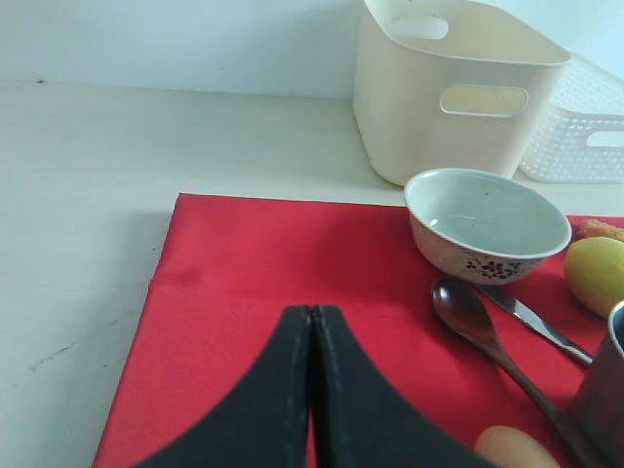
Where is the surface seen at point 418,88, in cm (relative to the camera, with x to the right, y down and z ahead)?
(9.6, -11.0, 42.7)

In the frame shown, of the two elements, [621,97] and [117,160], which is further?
[621,97]

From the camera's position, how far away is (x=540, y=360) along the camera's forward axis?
0.323 m

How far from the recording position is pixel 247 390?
3.07 inches

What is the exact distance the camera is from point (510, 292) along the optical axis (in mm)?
373

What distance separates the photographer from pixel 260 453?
6.0 cm

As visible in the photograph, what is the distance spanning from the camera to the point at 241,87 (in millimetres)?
669

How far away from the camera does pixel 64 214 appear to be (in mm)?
424

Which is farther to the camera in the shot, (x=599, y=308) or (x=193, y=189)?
(x=193, y=189)

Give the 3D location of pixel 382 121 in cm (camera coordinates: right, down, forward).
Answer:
(7.4, -9.3, 48.9)

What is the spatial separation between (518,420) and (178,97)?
1.784 ft

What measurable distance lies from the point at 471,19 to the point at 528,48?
0.113 m

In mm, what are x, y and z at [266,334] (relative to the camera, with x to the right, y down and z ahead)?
(-29, 80, 315)

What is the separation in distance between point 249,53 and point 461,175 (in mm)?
358

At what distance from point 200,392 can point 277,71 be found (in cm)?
48.3

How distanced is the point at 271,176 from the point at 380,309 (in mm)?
216

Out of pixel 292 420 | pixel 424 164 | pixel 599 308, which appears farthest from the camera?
pixel 424 164

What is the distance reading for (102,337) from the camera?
32.2 centimetres

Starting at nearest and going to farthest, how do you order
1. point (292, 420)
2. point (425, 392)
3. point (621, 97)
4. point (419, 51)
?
point (292, 420)
point (425, 392)
point (419, 51)
point (621, 97)

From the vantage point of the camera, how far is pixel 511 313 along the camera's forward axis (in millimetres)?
351

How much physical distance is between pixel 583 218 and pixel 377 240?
21.7 centimetres

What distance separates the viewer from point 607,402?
248 mm

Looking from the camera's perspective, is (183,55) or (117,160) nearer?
(117,160)
